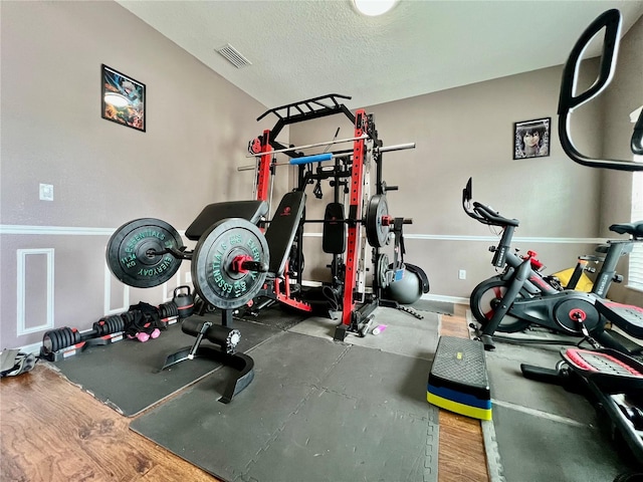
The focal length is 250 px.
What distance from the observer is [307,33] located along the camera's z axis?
8.73 ft

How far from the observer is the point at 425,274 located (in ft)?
11.8

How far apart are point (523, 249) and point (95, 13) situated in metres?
5.17

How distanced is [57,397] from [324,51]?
3.70 m

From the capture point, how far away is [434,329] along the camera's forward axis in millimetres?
2490

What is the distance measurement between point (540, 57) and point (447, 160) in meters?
1.40

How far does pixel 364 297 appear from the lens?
2715mm

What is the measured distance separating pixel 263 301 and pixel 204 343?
83cm

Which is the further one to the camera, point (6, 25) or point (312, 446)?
point (6, 25)

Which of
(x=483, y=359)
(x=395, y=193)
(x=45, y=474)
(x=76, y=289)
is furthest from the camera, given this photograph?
(x=395, y=193)

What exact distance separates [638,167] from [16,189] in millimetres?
3270

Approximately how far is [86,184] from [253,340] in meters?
1.99

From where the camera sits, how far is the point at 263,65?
10.5 ft

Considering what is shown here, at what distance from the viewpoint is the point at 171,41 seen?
9.25ft

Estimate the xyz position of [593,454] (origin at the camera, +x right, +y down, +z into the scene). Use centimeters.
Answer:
(114, 90, 107)

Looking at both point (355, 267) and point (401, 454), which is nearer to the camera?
point (401, 454)

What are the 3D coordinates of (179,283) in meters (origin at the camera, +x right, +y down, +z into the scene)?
(-1.69, 0.51, 3.01)

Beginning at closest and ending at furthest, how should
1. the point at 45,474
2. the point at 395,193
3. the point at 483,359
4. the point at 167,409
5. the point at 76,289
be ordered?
the point at 45,474 < the point at 167,409 < the point at 483,359 < the point at 76,289 < the point at 395,193

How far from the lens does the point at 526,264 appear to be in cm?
217

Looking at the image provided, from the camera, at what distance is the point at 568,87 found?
73cm

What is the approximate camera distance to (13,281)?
1840 millimetres

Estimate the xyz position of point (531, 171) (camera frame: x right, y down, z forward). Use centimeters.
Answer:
(267, -89, 323)

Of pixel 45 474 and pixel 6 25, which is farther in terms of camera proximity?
pixel 6 25
